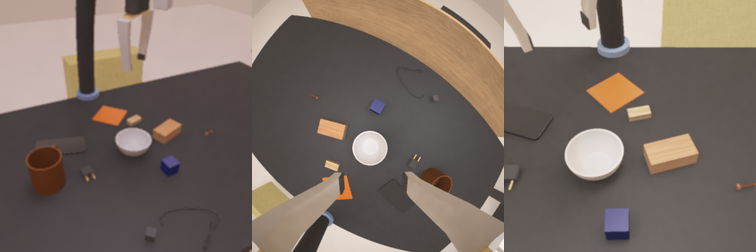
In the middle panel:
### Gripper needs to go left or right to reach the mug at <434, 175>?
Right

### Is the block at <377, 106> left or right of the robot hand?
Right

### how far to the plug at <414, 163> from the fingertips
Roughly 12.2 inches

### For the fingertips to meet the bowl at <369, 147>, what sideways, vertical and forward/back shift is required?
Left 0.4 inches, up 0.0 inches, forward 11.0 inches

